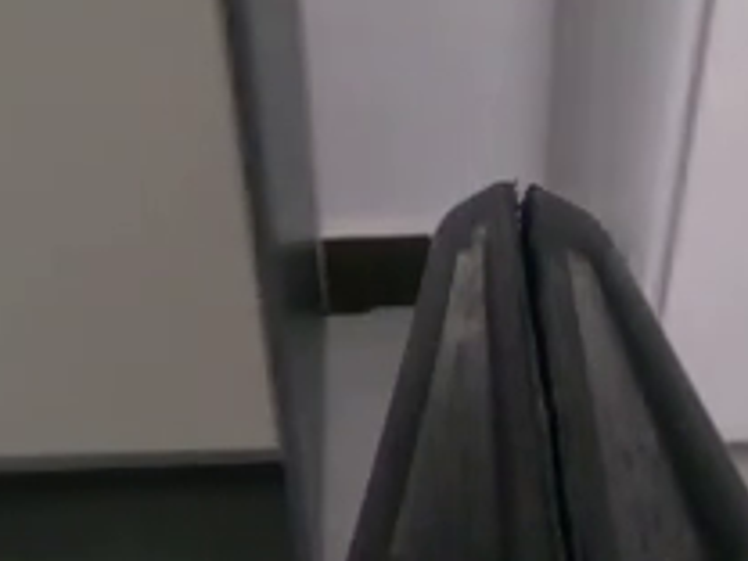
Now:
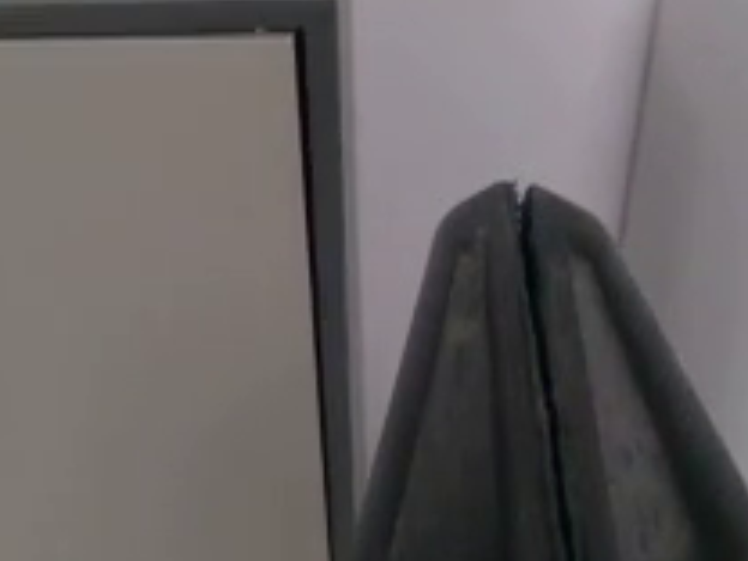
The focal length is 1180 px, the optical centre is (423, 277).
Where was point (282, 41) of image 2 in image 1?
out of view
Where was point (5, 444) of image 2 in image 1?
out of view
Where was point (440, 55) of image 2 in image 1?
out of view
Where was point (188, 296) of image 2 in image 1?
out of view
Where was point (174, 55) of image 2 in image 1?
out of view
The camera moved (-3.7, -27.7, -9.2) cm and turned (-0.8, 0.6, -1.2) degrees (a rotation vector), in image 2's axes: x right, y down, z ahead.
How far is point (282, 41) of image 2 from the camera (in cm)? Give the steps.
In image 1: out of view, so can't triangulate
Depth by eye ≈ 31.6 cm
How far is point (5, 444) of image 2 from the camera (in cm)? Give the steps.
In image 1: out of view, so can't triangulate
Depth by eye ≈ 40.8 cm
